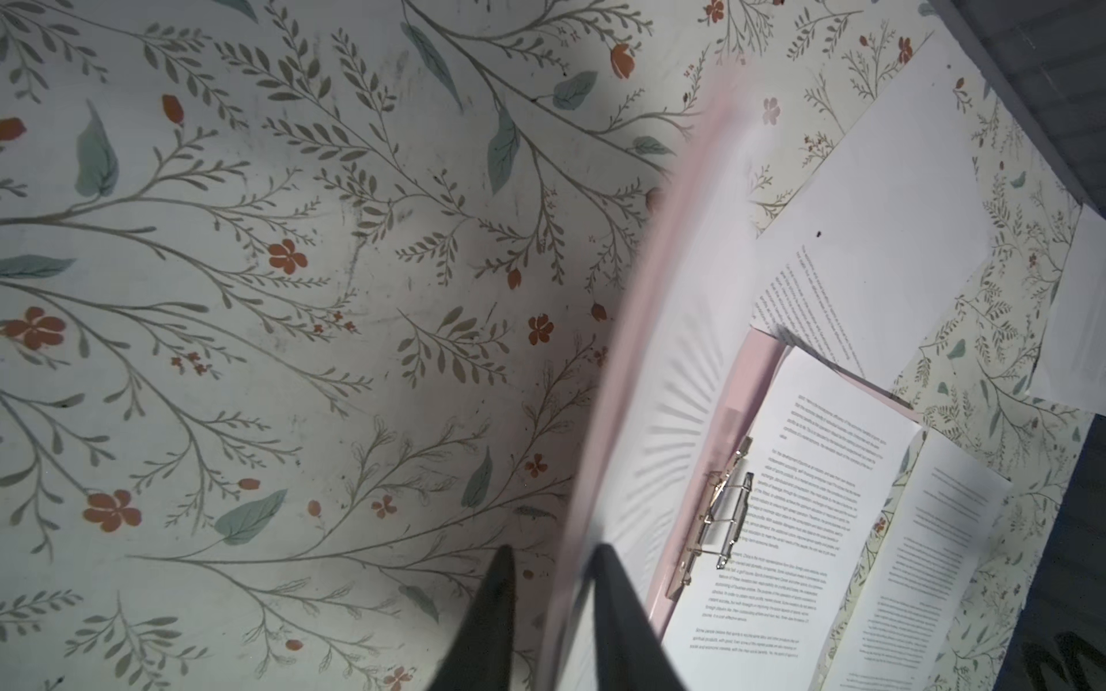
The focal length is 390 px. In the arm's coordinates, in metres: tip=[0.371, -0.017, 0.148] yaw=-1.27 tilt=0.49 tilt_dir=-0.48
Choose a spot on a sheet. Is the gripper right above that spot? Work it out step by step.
Sheet: pixel (873, 248)
Going straight down, the gripper lands at: (550, 570)
Error right in the picture ≈ 0.338 m
Error up in the picture ≈ 0.097 m
Picture right, in the arm's axes = (cos(yaw), sin(yaw)) = (cos(-1.27), sin(-1.27)) = (0.296, -0.955)
Picture up, in the arm's axes = (-sin(yaw), cos(yaw)) = (0.955, 0.296)
Move = error right × picture right + error up × picture up = 0.338 × (0.296, -0.955) + 0.097 × (0.955, 0.296) = (0.193, -0.294) m
New position = tip + move = (0.371, -0.017) + (0.193, -0.294) = (0.564, -0.311) m
Distance to move = √(0.193² + (-0.294)²) = 0.352 m
Lined up (within 0.02 m)? 0.352 ≥ 0.02, so no
